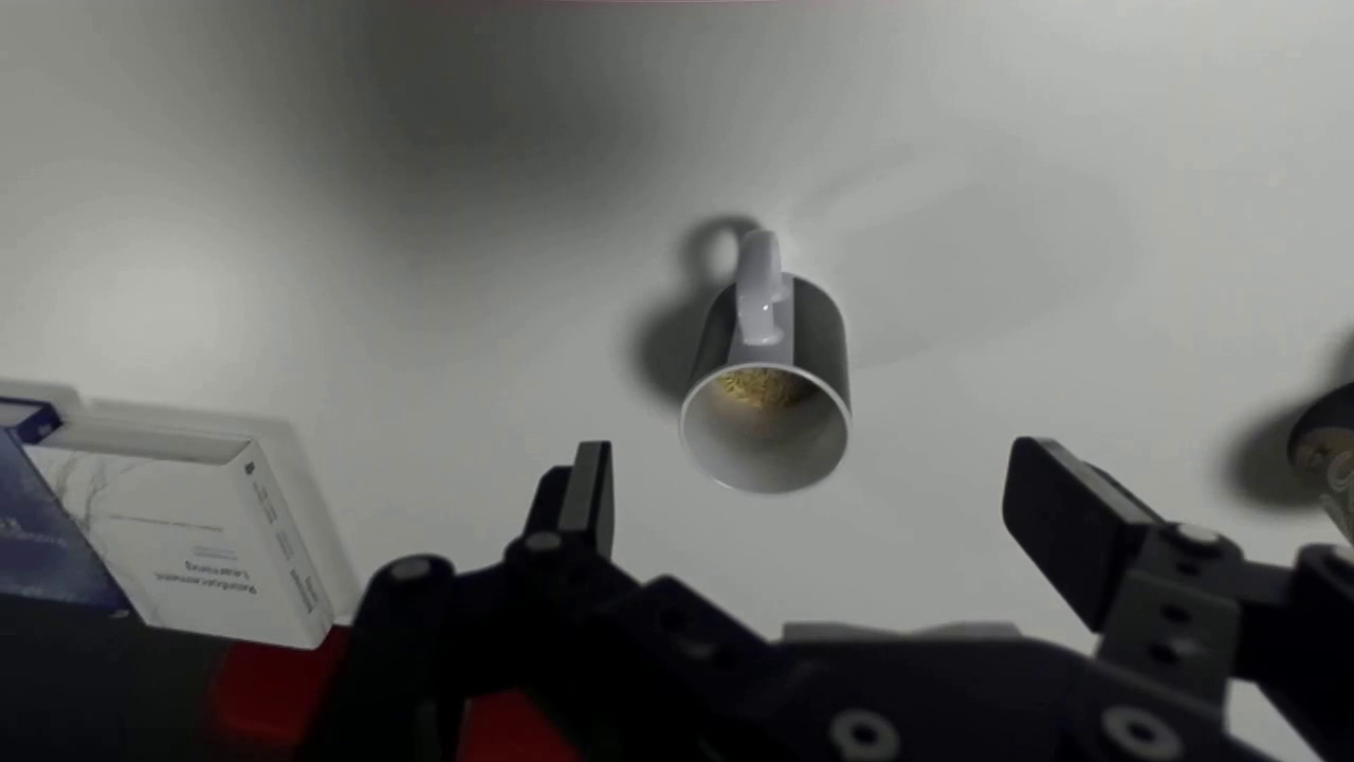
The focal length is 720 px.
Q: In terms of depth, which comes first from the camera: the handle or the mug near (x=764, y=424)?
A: Going with the handle.
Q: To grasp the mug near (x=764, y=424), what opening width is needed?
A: It's about 8.1 centimetres across.
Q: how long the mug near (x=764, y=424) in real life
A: around 12.4 centimetres
